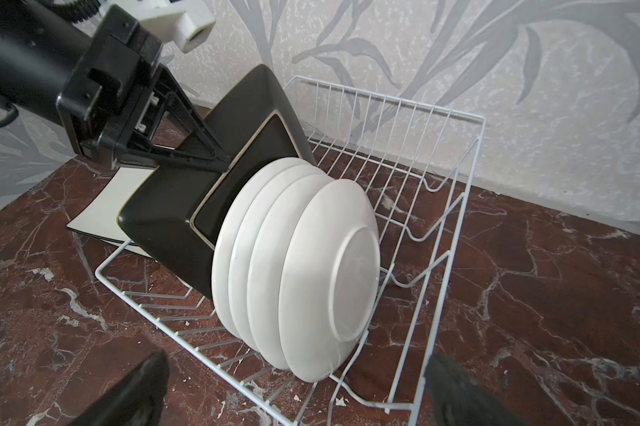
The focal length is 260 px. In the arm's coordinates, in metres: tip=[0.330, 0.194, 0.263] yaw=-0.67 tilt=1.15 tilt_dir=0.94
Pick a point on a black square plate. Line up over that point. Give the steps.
Black square plate: pixel (172, 218)
Spot straight below the gripper: (308, 417)
Offset right in the image ≈ -0.089 m
Offset up in the image ≈ 0.100 m
Image right, in the arm's axes = (cos(yaw), sin(yaw)) = (cos(-0.67), sin(-0.67)) = (0.784, -0.621)
Image up, in the arm's axes = (-sin(yaw), cos(yaw)) = (0.621, 0.784)
Move = offset right × image right + offset up × image up = -0.089 × (0.784, -0.621) + 0.100 × (0.621, 0.784) = (-0.008, 0.134) m
Target = tip + move = (0.330, 0.194) + (-0.008, 0.134) = (0.322, 0.328) m
Length of the move = √((-0.008)² + 0.134²) = 0.134 m
Lined up already (within 0.02 m)? 0.134 ≥ 0.02, so no
